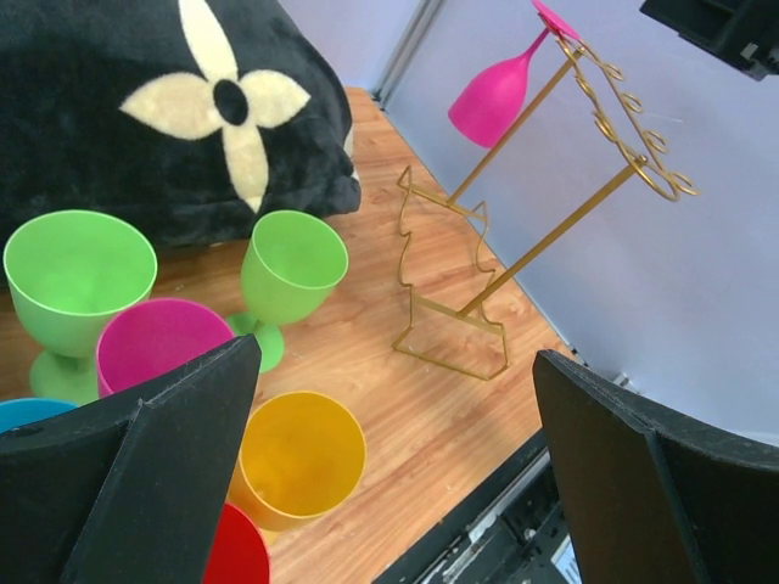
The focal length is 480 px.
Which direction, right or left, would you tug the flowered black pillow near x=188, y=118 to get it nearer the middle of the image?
Right.
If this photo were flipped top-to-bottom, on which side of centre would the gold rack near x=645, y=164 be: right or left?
Right.
